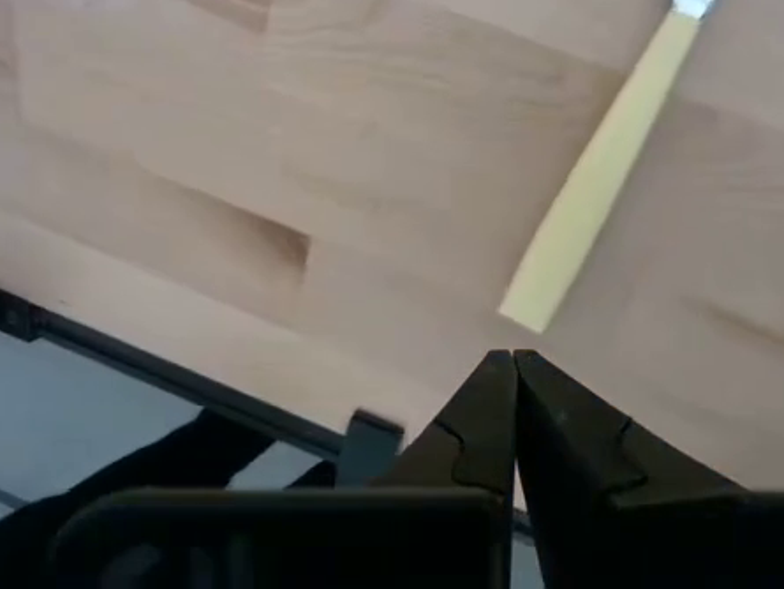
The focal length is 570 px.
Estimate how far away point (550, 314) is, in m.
0.204
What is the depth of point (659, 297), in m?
0.205
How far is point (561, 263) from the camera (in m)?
0.197
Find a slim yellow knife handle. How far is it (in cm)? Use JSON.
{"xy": [562, 242], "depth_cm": 19.5}
